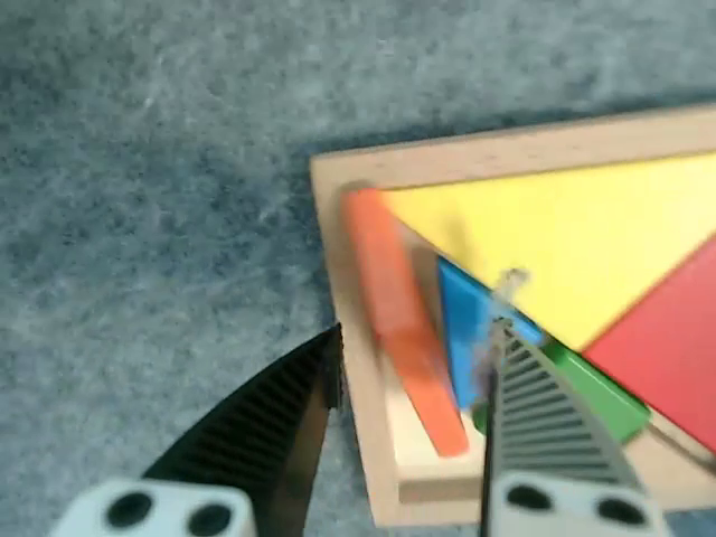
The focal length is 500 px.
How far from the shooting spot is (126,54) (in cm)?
11.9

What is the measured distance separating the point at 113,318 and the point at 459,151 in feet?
0.355

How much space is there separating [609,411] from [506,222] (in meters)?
0.063

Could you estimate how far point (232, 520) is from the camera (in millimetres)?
73

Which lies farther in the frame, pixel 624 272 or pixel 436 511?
pixel 436 511

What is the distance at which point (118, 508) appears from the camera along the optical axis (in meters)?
0.074

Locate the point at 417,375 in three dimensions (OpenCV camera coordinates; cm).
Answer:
(1.7, 2.9, 13.8)

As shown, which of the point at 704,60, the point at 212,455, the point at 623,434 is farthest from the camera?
the point at 623,434

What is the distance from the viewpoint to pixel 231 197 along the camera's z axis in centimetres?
13.2

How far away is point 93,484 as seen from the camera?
0.576ft

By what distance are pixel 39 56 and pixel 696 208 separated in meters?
0.159

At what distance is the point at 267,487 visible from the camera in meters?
0.084

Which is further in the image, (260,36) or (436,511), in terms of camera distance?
(436,511)

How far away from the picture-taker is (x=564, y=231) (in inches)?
4.78

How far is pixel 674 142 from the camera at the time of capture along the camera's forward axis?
11.2cm

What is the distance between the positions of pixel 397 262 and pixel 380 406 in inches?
1.87

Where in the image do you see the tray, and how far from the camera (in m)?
(470, 156), 0.116 m

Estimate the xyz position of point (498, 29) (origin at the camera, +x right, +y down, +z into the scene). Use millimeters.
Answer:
(31, -53, 113)
